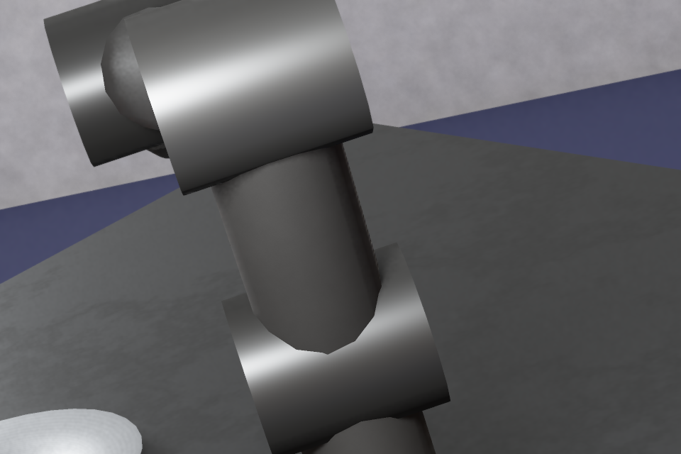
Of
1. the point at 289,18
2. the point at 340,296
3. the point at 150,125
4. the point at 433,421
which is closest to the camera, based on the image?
the point at 289,18

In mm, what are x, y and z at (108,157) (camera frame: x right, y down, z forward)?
(-143, -43, 1586)

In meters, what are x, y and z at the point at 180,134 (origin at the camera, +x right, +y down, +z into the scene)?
(-0.080, -0.047, 1.296)

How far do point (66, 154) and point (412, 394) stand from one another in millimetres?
3371

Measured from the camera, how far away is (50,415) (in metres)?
1.881

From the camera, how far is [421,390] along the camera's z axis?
4.684 ft

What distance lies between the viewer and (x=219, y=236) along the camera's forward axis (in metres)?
2.165

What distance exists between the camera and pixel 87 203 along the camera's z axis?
470.6 centimetres

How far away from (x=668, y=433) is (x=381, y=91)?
2.990 meters

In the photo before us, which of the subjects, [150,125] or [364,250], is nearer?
[364,250]

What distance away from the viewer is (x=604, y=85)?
4.475 m

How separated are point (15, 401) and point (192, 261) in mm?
233

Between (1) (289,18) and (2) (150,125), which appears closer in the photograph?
(1) (289,18)

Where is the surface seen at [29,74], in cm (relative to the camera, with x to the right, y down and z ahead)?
(-56.7, -27.7, 469.4)

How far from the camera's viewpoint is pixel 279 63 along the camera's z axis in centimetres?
129.4

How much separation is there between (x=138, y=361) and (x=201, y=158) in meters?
0.678

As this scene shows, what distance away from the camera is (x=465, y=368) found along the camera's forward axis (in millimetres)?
1780

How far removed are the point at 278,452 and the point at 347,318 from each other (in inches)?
3.61

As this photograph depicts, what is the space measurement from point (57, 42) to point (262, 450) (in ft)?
1.139

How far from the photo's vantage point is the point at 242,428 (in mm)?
1798

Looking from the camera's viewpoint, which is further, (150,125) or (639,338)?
(639,338)

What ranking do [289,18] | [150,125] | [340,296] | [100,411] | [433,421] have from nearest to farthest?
[289,18] < [340,296] < [150,125] < [433,421] < [100,411]

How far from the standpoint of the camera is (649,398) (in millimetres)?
1657
